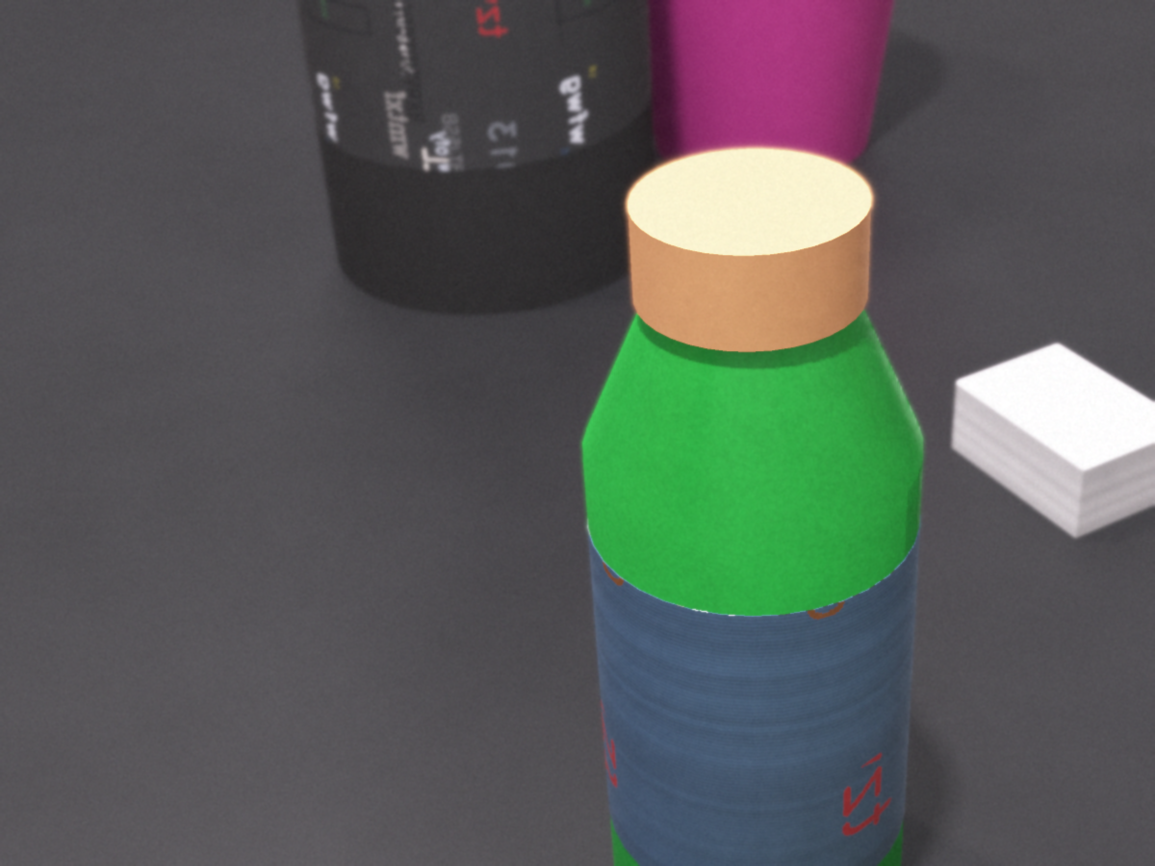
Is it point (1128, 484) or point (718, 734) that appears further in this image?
point (1128, 484)

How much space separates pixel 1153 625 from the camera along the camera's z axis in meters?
0.32

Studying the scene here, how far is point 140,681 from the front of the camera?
1.054ft

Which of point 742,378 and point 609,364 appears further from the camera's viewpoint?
point 609,364

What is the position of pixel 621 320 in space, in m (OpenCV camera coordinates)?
(0.011, -0.028, 0.424)

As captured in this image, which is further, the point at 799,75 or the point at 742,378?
the point at 799,75

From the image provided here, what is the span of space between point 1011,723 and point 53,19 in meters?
0.49

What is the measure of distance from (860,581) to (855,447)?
0.02 meters

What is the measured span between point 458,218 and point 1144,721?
20.4 centimetres

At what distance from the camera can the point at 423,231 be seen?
0.42m

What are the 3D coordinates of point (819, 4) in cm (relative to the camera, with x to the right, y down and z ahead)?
(6.4, -11.3, 44.9)

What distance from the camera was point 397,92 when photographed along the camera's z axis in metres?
0.40

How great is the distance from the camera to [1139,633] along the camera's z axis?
31.4cm

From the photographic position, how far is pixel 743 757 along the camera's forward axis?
0.23 m

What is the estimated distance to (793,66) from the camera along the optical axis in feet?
1.51

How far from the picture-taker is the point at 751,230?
203 millimetres

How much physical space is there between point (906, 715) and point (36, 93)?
0.44 metres
